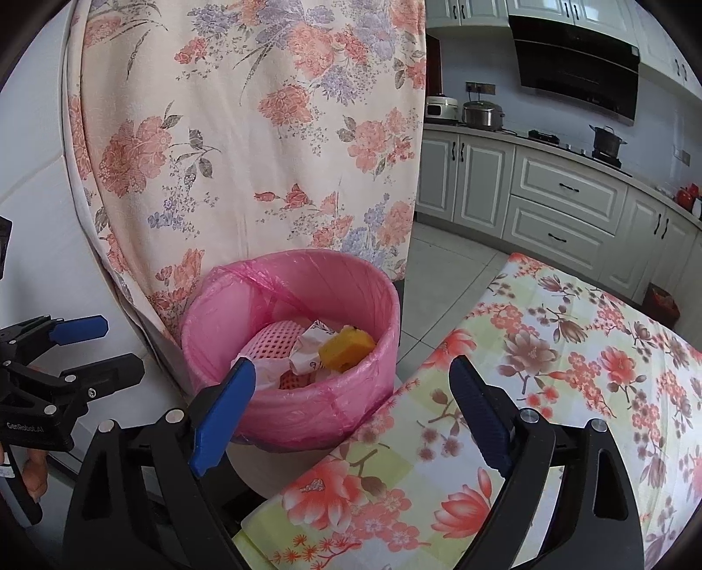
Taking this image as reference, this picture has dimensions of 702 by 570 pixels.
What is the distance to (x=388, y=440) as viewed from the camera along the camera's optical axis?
22.6 cm

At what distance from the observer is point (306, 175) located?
0.408 meters

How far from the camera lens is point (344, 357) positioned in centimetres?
29.6

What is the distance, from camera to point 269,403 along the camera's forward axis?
0.606 feet

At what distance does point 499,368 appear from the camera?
0.900 ft

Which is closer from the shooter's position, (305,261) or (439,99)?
(305,261)

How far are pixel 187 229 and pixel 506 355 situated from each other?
0.444 meters

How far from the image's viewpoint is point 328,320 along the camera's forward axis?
1.398 ft

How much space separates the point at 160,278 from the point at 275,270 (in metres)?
0.163

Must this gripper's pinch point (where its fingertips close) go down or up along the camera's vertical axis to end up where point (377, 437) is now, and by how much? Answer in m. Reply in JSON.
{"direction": "down", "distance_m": 0.104}

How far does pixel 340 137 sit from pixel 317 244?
0.203 m

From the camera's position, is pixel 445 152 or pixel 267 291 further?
pixel 445 152

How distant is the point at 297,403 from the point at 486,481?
18.5cm

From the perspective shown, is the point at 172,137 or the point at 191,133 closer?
the point at 172,137

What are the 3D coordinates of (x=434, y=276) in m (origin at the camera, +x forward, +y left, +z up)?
(1.485, -0.460, 0.077)

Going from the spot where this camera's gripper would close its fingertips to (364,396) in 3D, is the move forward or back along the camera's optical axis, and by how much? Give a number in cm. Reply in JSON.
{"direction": "forward", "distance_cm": 9.2}

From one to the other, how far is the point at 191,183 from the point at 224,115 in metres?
0.107

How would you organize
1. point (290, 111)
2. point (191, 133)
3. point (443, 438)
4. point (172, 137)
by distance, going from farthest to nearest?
point (290, 111)
point (191, 133)
point (172, 137)
point (443, 438)

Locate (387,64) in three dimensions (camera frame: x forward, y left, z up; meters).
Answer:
(0.412, -0.072, 0.467)

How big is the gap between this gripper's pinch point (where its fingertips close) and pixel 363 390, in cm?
9.7

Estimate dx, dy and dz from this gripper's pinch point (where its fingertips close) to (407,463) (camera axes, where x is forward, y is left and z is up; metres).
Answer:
(0.076, -0.049, -0.120)

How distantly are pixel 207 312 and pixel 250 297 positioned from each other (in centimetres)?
7.7

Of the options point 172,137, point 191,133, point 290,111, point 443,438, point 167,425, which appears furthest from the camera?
point 290,111

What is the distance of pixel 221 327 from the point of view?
32.8cm

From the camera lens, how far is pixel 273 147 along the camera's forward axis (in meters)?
0.360

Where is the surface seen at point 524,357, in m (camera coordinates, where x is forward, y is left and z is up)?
(0.281, -0.214, -0.084)

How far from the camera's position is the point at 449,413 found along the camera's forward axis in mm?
241
